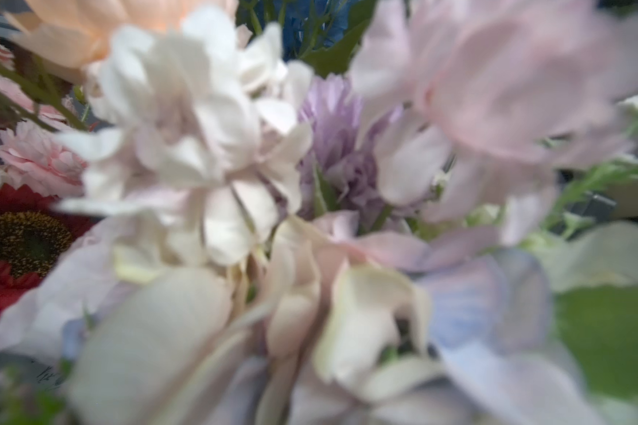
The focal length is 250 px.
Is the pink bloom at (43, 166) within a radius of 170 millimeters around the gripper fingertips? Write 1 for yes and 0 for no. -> 0
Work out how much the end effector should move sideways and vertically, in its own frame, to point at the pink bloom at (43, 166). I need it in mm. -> 181 millimeters left / 31 millimeters up
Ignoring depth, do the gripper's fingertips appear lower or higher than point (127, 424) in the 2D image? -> higher
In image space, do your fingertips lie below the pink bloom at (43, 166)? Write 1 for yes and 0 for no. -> 1
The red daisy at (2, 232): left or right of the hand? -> left
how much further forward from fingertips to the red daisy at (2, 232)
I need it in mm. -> about 73 millimeters
